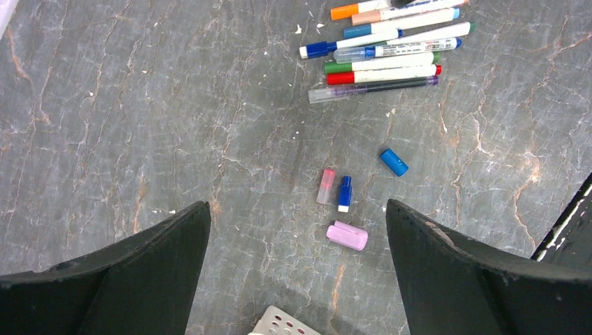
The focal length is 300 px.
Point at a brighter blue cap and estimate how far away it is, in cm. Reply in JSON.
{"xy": [358, 31], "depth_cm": 32.7}
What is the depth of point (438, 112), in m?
0.33
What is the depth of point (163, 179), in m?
0.38
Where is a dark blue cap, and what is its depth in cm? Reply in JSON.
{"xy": [389, 157], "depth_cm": 32.6}
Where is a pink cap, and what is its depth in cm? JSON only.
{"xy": [344, 234], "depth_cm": 33.2}
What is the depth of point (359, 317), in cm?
35.0
